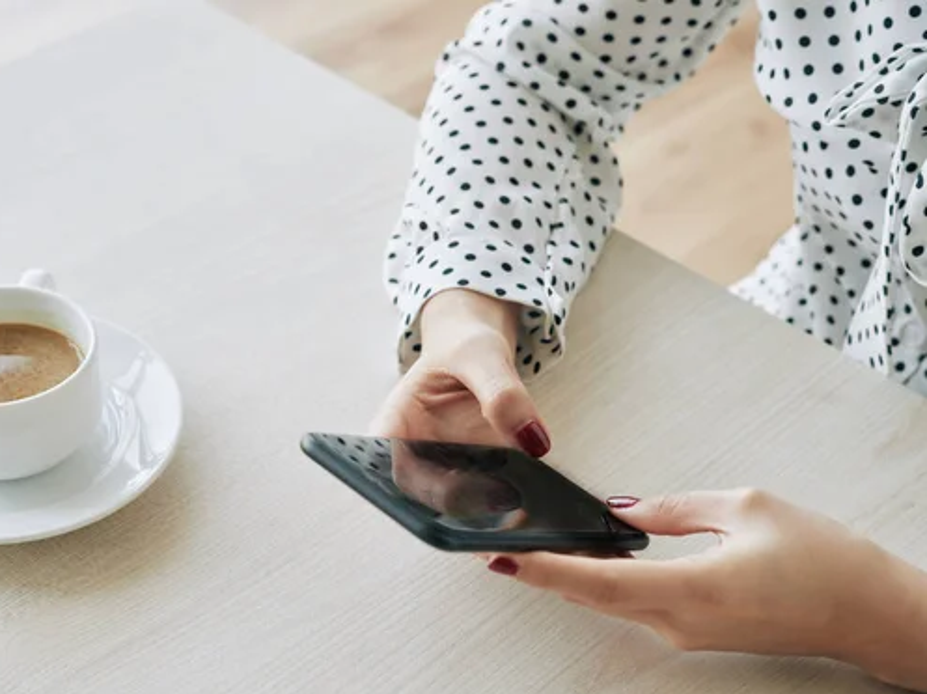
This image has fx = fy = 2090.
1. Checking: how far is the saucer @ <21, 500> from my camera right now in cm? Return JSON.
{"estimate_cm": 88.3}
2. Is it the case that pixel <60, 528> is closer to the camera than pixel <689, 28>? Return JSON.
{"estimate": true}
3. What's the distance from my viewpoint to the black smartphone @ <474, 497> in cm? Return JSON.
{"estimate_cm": 82.1}
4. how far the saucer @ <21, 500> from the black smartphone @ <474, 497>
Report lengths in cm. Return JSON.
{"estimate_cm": 19.8}
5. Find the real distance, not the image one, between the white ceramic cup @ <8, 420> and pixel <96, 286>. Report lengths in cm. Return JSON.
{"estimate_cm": 14.7}
